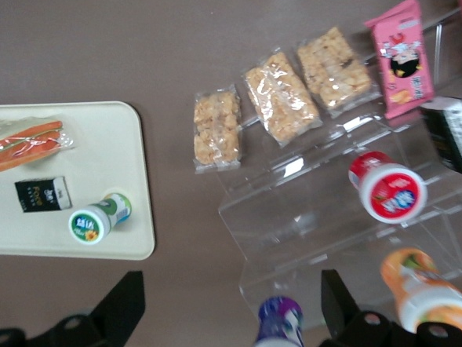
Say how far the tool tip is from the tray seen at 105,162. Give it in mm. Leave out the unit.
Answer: 414
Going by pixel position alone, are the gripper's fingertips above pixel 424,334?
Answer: yes
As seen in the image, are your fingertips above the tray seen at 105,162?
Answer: no
